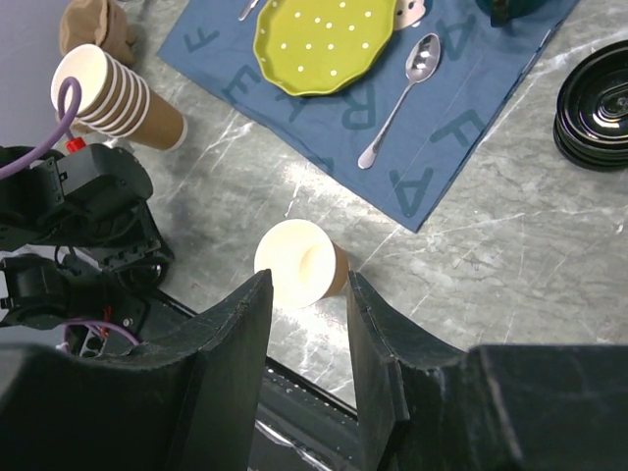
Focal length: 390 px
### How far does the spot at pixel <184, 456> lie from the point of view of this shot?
6.7 centimeters.

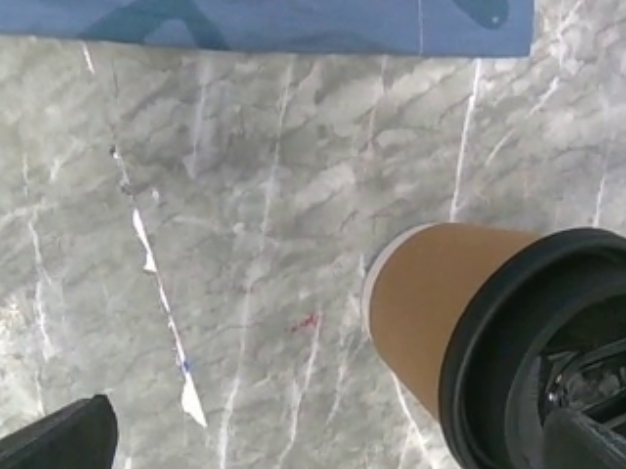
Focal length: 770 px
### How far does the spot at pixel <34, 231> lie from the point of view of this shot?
25.3 centimeters.

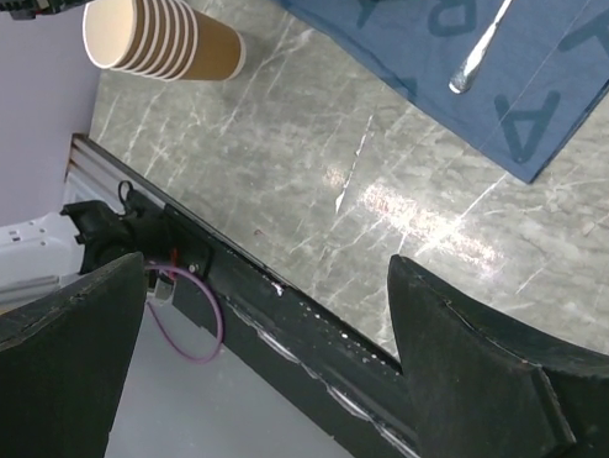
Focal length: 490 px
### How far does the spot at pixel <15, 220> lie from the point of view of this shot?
81.2 centimeters.

